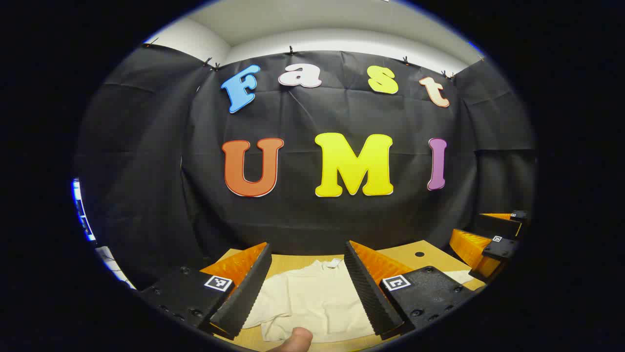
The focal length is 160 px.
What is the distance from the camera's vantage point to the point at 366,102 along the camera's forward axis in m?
0.664

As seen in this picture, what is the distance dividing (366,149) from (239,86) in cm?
79.8

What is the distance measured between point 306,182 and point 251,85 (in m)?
0.682

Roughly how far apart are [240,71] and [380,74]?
850mm

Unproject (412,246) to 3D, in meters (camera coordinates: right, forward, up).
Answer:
(0.566, 0.667, -0.418)

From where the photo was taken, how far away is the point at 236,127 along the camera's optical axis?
67.1cm

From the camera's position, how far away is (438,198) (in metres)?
0.660

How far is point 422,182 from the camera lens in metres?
0.654

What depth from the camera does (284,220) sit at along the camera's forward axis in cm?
66.9

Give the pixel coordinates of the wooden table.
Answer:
(420, 264)

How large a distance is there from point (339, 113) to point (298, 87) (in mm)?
264

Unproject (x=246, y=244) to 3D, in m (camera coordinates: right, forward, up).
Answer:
(-0.325, 0.675, -0.367)

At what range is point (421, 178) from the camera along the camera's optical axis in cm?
65.4

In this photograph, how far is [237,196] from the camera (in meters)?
0.670

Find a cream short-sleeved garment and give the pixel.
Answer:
(308, 303)

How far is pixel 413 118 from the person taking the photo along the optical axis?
2.199ft
